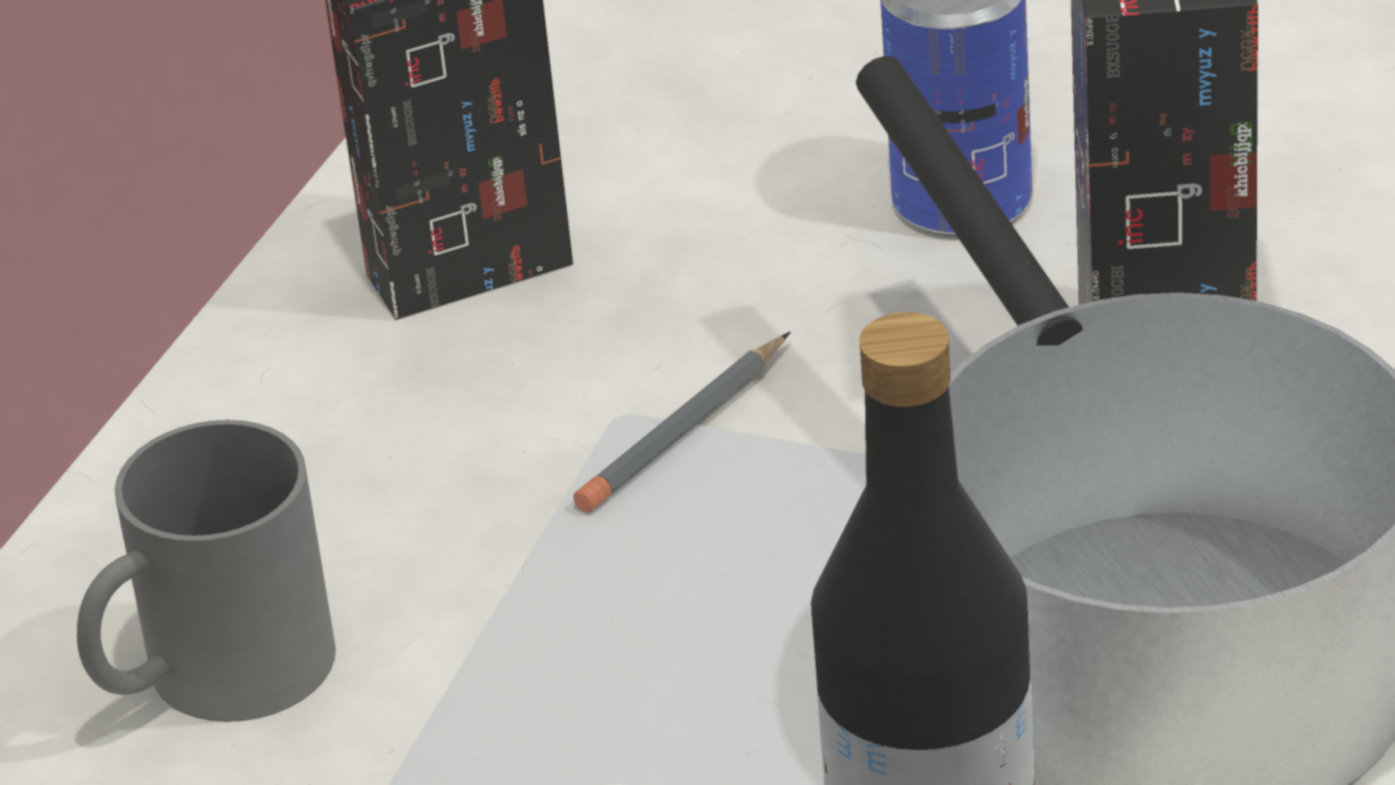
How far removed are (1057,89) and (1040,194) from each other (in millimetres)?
89

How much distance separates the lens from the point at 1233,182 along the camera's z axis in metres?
1.819

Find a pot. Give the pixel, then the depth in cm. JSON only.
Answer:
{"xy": [1174, 510], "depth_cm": 182.4}

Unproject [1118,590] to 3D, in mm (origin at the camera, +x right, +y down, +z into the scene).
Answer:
(174, 82, 1788)

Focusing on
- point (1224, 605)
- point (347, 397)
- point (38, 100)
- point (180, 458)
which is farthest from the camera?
point (38, 100)

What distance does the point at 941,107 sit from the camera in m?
1.957

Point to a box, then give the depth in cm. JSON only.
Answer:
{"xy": [1166, 146], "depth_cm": 180.6}

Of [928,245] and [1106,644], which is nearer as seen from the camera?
[1106,644]

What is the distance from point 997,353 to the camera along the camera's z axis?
1.747 m

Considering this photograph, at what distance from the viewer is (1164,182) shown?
1817 mm

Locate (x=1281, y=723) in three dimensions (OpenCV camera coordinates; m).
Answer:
(0.223, 0.126, 1.649)

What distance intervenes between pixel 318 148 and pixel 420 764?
1730 mm

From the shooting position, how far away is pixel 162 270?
3.310m

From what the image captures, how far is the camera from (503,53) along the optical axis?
1.927 meters

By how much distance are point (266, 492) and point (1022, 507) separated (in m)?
0.314

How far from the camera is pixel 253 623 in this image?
1.744 m

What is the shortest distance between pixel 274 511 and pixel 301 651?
0.238ft

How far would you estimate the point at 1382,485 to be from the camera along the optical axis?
174.4 cm

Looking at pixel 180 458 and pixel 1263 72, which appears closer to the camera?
pixel 180 458
